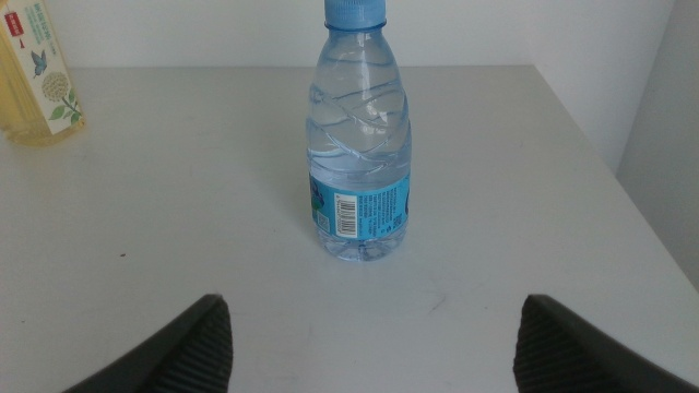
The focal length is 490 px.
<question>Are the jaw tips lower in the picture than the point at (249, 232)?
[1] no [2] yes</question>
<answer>2</answer>
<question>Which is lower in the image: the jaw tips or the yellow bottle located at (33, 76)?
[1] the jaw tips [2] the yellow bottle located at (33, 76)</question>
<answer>1</answer>
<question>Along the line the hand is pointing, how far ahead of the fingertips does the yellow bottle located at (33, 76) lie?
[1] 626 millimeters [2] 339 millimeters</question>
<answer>2</answer>
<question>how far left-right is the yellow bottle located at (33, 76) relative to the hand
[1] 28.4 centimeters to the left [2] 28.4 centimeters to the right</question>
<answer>1</answer>
